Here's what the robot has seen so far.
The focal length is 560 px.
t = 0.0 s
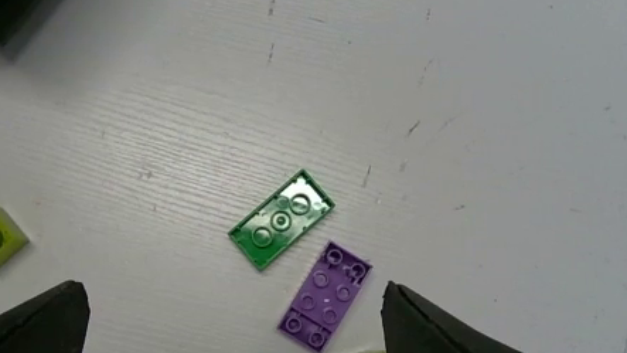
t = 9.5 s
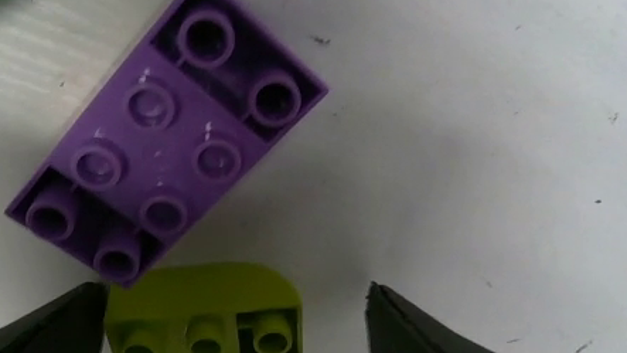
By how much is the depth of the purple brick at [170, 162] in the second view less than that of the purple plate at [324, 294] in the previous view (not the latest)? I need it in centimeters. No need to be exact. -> 23cm
